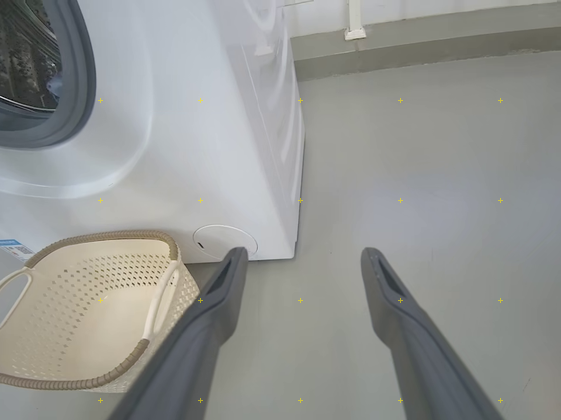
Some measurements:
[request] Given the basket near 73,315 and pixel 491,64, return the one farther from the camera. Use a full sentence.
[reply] In this photo, of the basket near 73,315 and pixel 491,64, the more distant one is pixel 491,64.
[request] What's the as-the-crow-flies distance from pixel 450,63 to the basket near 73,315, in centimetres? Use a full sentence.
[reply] The estimated distance from the basket near 73,315 to pixel 450,63 is 114.9 centimeters.
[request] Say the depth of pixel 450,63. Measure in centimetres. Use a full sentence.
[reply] Seen from the camera, pixel 450,63 lies at a depth of 85.5 centimeters.
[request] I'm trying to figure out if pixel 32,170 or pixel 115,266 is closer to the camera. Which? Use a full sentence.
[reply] Comparing how far pixel 32,170 and pixel 115,266 are from the camera, the nearer is pixel 32,170.
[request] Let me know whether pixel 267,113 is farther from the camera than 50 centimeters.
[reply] no
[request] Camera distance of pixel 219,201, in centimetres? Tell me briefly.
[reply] From the lens, pixel 219,201 is about 37.5 centimeters away.
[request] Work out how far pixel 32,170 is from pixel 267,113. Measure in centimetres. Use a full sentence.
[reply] Measured in 3D, the distance from pixel 32,170 to pixel 267,113 is 33.0 centimeters.
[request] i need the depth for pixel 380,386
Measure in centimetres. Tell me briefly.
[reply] Pixel 380,386 has a depth from the camera of 33.8 centimeters.
